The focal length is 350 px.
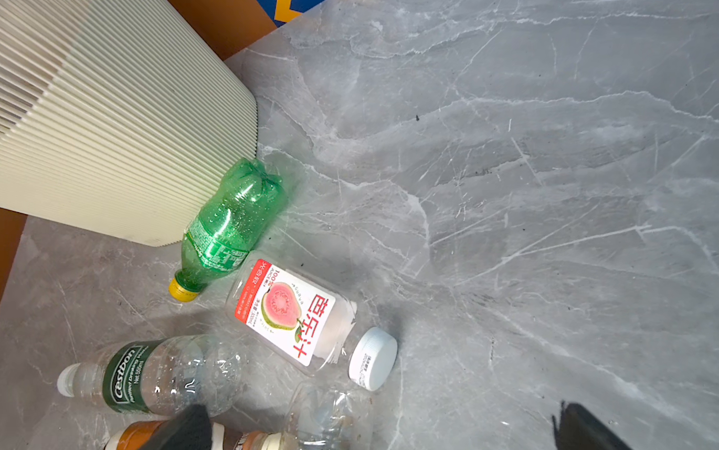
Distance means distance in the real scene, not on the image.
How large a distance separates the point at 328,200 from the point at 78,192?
223 millimetres

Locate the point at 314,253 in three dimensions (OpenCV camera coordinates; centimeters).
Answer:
(-4.4, 2.6, 35.7)

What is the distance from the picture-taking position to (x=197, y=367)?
30.6cm

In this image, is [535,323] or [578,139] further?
[578,139]

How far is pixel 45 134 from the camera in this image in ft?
0.922

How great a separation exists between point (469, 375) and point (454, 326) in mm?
34

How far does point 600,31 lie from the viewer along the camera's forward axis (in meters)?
0.290

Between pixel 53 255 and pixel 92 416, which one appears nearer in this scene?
pixel 92 416

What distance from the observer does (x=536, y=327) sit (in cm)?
24.2

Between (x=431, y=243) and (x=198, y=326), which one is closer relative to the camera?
(x=431, y=243)

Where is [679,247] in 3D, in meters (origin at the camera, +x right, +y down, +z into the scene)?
(0.209, 0.014, 0.217)

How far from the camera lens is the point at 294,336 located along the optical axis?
28.1 centimetres

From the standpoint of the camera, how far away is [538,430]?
224 millimetres

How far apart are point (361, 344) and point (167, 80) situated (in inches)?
11.39

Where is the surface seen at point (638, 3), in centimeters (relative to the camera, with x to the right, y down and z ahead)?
(23.7, -17.5, 28.2)

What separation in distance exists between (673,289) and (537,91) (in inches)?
7.01

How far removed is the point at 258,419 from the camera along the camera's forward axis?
32.6cm

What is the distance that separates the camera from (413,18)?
40.1cm

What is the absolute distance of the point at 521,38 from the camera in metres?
0.325

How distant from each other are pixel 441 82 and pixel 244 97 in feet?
0.825

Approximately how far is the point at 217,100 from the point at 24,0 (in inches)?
6.71

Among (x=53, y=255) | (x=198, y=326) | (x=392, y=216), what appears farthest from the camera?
(x=53, y=255)

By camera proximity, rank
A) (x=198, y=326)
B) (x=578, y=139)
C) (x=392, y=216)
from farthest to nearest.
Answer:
(x=198, y=326), (x=392, y=216), (x=578, y=139)
